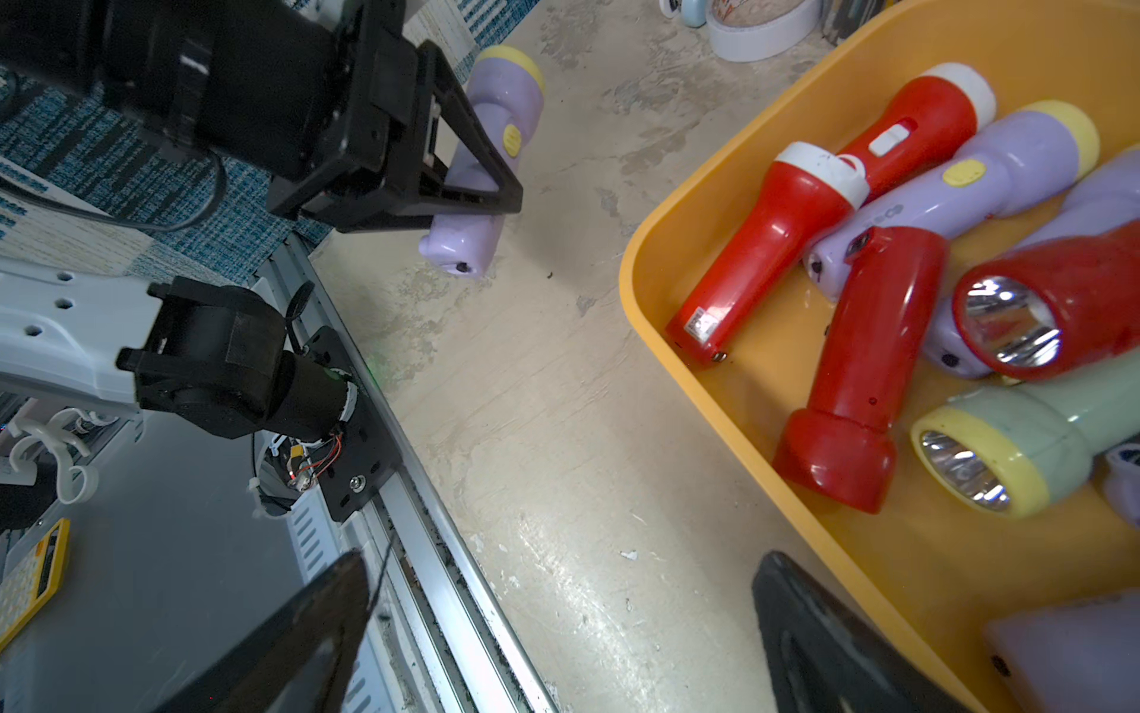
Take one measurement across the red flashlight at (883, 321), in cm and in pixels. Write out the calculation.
Real span ≈ 11.9 cm
Edge pixels: (823, 493), (917, 228)
Span in the image = √((917 - 823)² + (493 - 228)²) = 281 px
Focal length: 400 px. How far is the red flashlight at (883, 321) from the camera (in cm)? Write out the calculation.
Distance = focal length · real span / span in the image = 400 · 11.9 / 281 = 16.9 cm
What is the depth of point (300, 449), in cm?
38.2
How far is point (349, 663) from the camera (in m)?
0.09
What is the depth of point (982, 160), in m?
0.20
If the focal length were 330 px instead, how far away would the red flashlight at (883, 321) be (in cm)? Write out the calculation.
Distance = focal length · real span / span in the image = 330 · 11.9 / 281 = 14.0 cm
